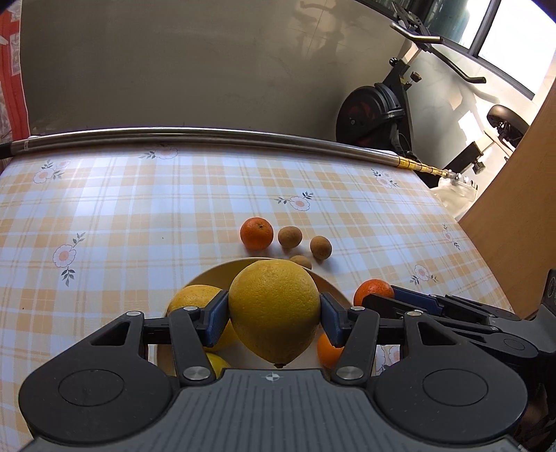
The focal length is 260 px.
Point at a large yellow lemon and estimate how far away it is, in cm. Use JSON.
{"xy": [273, 298], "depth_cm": 11.5}
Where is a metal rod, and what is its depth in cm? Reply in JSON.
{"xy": [195, 135], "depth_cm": 40.5}
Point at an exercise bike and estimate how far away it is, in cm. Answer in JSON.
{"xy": [373, 116], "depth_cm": 115.5}
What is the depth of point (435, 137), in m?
1.112
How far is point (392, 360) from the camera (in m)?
0.246
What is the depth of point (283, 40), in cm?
108.0
